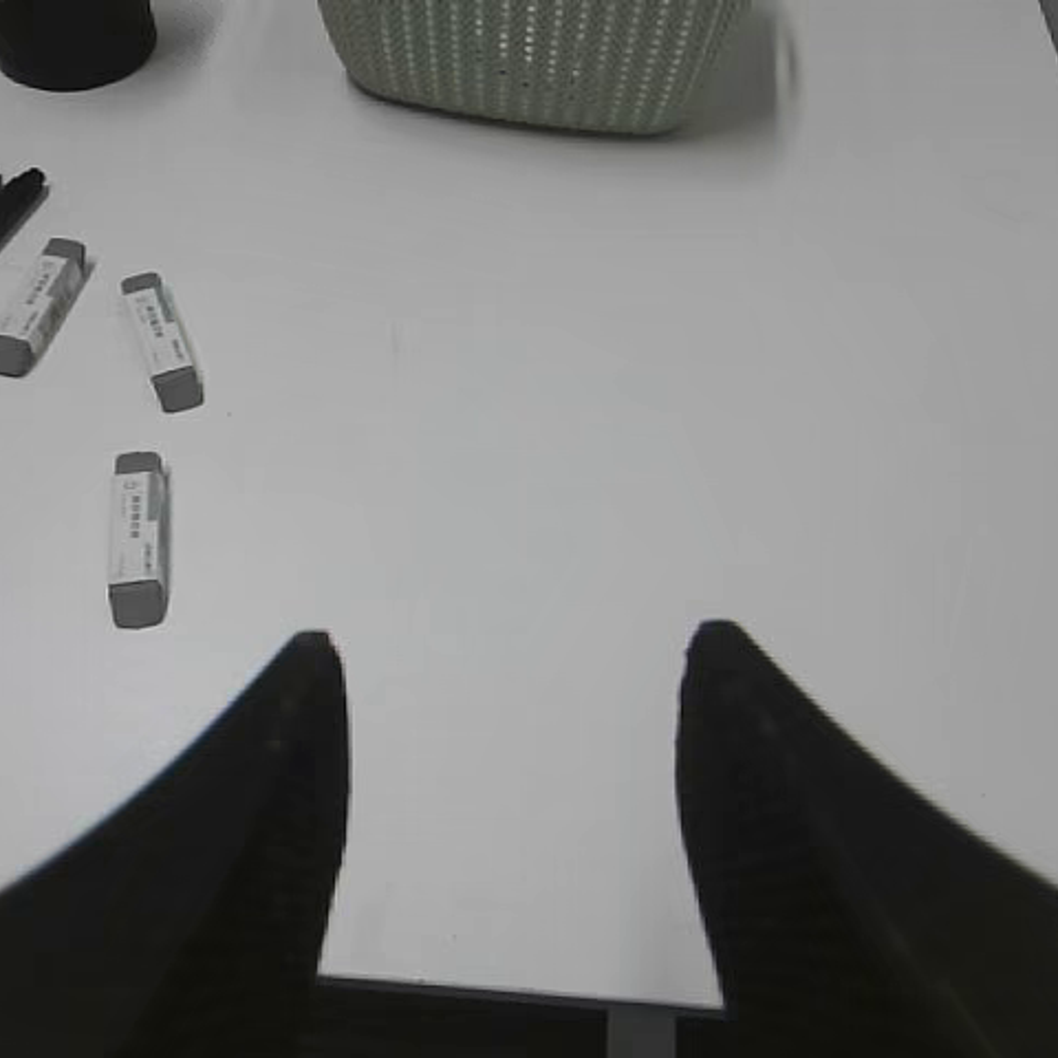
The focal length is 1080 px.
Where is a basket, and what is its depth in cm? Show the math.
Location: (567, 65)
Opposite edges: (347, 67), (710, 67)
Apparent size = 710 - 347 = 363 px
Actual size ≈ 15.9 cm
Distance from the camera = focal length × actual size / apparent size = 1080 × 15.9 / 363 = 47.3 cm
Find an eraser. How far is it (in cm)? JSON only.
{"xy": [166, 347], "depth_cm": 39.7}
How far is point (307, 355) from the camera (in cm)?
41.1
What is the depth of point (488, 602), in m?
0.359
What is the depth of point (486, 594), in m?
0.361
